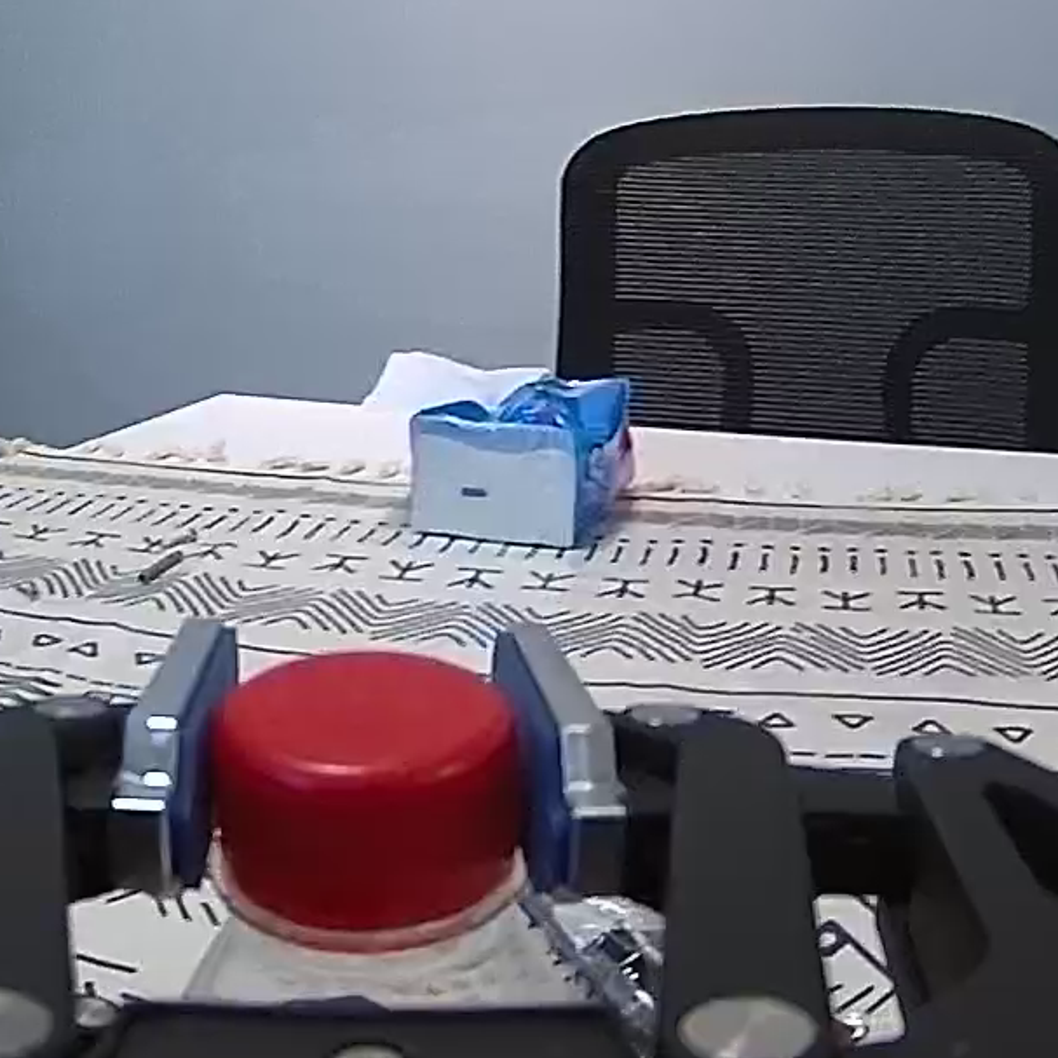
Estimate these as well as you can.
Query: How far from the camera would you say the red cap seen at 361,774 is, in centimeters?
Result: 10.6 centimeters
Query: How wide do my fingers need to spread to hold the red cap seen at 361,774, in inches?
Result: 1.1 inches
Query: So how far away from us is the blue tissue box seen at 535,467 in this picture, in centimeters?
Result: 73.5 centimeters
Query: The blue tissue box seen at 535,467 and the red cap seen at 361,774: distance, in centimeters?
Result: 63.7 centimeters
